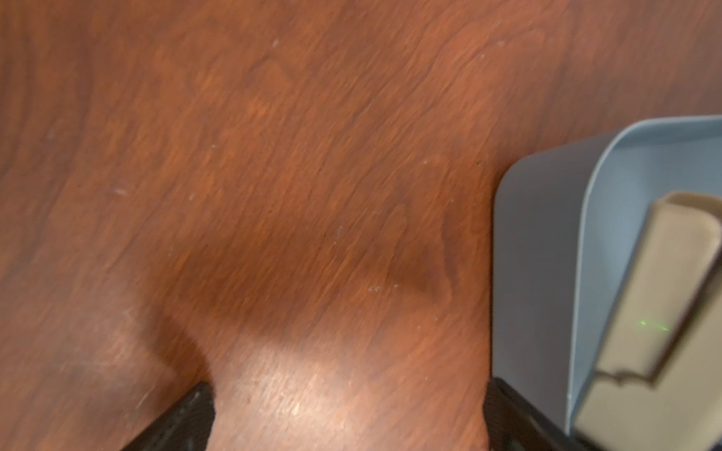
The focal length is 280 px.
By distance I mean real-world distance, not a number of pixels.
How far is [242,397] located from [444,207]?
104mm

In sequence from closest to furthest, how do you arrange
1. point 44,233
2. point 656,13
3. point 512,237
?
point 44,233, point 512,237, point 656,13

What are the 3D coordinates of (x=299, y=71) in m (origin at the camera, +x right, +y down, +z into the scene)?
(-0.020, -0.048, 0.091)

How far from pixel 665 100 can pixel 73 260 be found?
27.5 cm

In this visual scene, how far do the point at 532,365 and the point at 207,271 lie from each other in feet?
0.389

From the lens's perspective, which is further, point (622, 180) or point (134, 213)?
point (622, 180)

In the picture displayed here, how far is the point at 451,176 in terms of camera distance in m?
0.118

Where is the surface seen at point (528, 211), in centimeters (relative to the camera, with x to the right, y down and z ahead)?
(5.9, -0.5, 10.1)

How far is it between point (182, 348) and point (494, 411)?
0.103 metres

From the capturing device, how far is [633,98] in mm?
150

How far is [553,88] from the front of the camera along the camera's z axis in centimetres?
13.0

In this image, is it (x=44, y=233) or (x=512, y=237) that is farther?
(x=512, y=237)

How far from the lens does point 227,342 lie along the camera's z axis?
0.312 ft

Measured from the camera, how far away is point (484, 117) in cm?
11.9

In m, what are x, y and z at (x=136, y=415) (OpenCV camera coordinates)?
(-0.074, 0.058, 0.089)

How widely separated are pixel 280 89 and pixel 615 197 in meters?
0.178

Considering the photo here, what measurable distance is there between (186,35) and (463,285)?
5.27 inches

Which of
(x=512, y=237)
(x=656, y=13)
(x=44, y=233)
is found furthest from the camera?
(x=656, y=13)

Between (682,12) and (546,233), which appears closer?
(546,233)

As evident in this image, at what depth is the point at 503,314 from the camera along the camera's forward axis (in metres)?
0.118

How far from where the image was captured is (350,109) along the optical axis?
0.099 m

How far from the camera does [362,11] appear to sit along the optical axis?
96mm

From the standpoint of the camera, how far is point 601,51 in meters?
0.137
